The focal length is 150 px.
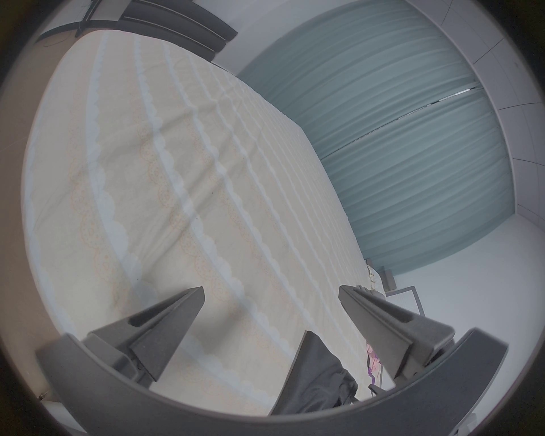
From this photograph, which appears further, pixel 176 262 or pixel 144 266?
pixel 176 262

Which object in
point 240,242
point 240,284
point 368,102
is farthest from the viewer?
point 368,102

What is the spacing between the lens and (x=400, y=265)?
4.619ft

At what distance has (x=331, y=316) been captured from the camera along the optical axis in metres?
0.307

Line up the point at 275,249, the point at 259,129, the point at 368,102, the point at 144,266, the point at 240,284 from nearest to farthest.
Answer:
1. the point at 144,266
2. the point at 240,284
3. the point at 275,249
4. the point at 259,129
5. the point at 368,102

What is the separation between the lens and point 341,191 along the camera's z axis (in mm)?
1477

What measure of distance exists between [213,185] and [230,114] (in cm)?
21.7

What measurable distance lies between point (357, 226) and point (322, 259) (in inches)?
55.31

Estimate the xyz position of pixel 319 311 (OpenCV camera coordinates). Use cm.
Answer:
(10.1, 19.7, 27.4)

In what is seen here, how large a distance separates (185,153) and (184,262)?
0.431 ft

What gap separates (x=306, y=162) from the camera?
27.42 inches

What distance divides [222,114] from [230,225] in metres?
0.243

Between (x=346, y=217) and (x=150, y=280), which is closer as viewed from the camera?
(x=150, y=280)

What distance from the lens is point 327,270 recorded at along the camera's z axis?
0.381m

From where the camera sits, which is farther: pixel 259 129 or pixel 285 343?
pixel 259 129

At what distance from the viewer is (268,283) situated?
0.196 m

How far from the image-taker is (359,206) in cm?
143.9

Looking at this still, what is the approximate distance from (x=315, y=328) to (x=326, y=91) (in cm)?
187.4

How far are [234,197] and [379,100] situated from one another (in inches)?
69.15

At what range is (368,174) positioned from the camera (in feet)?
4.256

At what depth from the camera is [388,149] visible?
3.680ft

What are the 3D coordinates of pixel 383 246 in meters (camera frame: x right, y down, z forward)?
(1.291, 0.325, 1.444)

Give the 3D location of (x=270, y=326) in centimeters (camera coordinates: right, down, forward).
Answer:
(-0.1, 14.2, 16.6)
